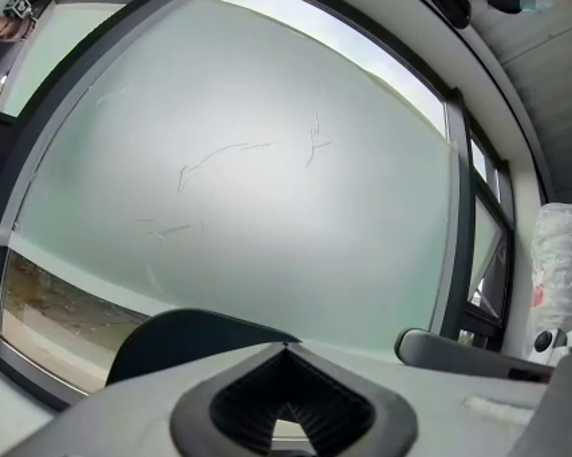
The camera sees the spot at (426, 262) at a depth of 0.746 m.
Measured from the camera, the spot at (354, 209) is 0.647 m away.
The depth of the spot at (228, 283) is 0.492 m.
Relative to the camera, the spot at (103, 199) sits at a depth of 0.415 m.
